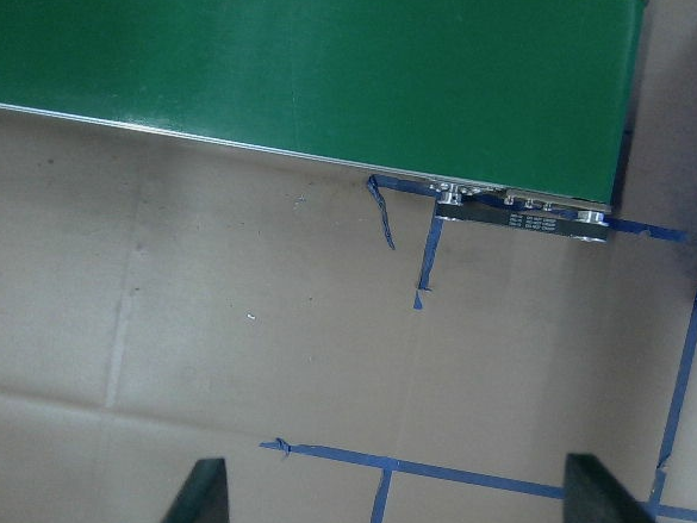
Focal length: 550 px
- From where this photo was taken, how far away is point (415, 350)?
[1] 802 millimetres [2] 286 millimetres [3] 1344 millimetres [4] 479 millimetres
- [4] 479 millimetres
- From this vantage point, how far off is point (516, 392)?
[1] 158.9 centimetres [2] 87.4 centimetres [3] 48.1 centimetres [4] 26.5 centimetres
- [3] 48.1 centimetres
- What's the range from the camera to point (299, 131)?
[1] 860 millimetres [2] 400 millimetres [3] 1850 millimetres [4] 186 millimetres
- [2] 400 millimetres
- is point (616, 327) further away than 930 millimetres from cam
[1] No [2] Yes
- [1] No
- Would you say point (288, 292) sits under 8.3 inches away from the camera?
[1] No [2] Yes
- [1] No
